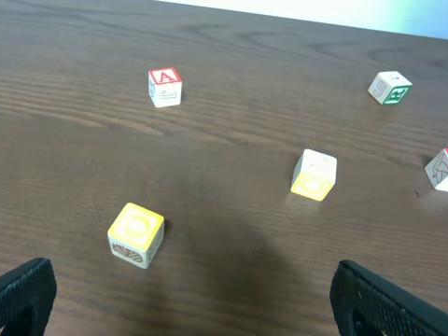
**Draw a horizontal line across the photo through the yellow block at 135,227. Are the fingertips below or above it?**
Below.

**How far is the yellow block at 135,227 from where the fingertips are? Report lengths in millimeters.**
Roughly 118 mm.

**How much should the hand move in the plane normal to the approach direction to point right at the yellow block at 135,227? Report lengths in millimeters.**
37 mm left, 55 mm down.

